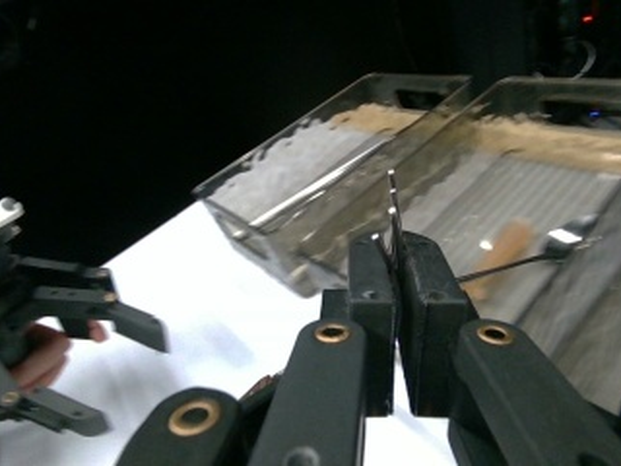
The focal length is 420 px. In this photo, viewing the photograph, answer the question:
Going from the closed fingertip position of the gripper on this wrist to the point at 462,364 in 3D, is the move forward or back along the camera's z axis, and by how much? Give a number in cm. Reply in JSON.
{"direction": "back", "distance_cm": 4.6}

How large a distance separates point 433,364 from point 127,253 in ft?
1.77

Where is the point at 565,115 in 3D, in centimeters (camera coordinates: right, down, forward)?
(22.2, -10.2, 34.7)

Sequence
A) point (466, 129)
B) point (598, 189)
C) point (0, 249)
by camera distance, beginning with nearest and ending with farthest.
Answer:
point (0, 249) < point (598, 189) < point (466, 129)

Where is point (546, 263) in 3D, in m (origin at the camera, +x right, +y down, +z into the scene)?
(0.169, 0.022, 0.289)

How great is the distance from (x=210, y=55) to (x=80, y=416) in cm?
104.3

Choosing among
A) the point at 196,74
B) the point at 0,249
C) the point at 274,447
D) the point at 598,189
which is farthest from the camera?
the point at 196,74

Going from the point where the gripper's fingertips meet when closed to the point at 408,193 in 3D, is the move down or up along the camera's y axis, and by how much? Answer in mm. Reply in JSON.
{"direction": "up", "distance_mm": 40}

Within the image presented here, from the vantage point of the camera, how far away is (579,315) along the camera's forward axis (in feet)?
0.79

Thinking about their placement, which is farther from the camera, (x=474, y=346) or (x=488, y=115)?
(x=488, y=115)

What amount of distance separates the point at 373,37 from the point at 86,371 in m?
1.30

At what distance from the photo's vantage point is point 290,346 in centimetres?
33.0

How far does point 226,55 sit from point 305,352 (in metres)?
1.18

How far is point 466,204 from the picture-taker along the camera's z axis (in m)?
0.37

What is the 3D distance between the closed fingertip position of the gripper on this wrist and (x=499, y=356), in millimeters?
52

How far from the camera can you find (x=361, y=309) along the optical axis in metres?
0.07

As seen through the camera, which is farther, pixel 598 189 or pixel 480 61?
pixel 480 61

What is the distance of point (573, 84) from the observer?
32.5 centimetres

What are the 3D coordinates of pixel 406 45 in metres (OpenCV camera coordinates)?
(0.339, -0.660, 1.457)

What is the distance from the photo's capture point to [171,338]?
0.39 metres

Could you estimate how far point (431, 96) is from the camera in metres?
0.47

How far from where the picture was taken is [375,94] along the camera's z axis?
20.65 inches

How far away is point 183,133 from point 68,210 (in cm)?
32.6

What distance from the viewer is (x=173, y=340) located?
388 millimetres

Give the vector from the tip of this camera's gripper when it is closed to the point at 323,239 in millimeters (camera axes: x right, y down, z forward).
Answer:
(-9, -2, 191)

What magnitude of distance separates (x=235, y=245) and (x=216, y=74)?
82.5 cm

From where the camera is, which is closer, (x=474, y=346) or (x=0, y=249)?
(x=474, y=346)
